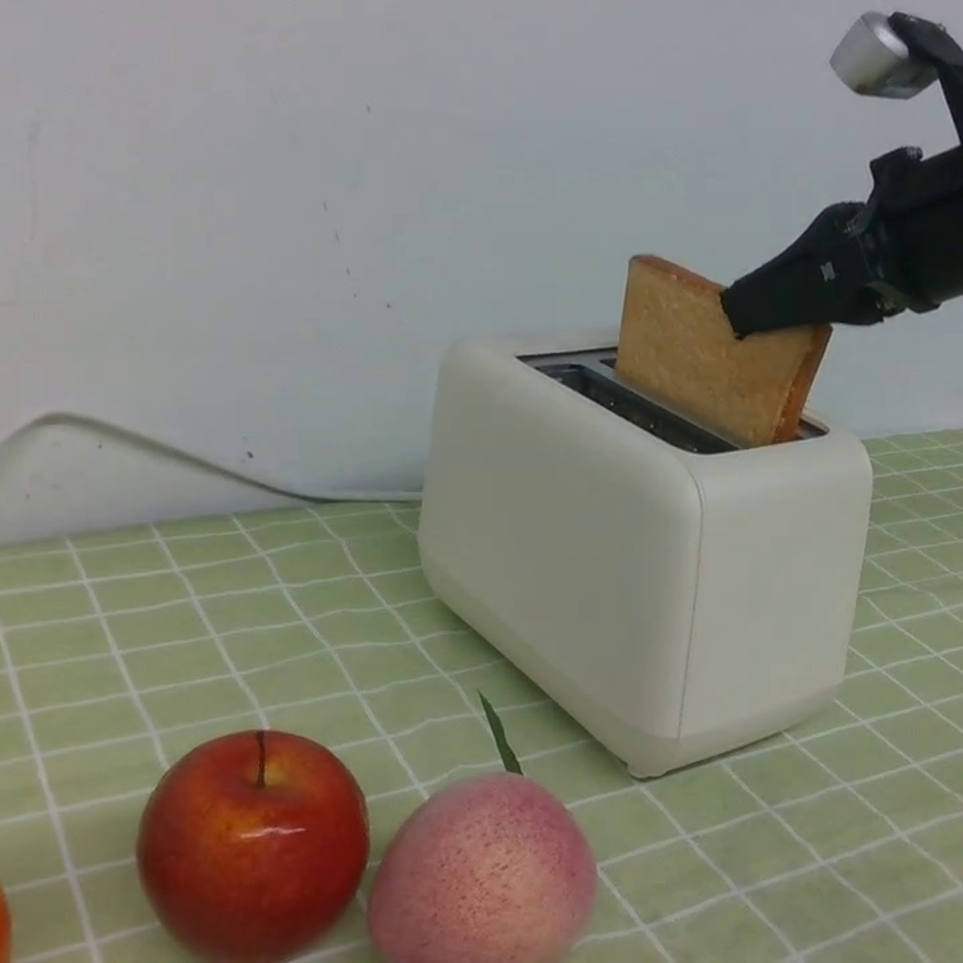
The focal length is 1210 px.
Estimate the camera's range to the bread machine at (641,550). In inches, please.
20.5 inches.
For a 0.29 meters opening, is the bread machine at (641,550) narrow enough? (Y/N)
Y.
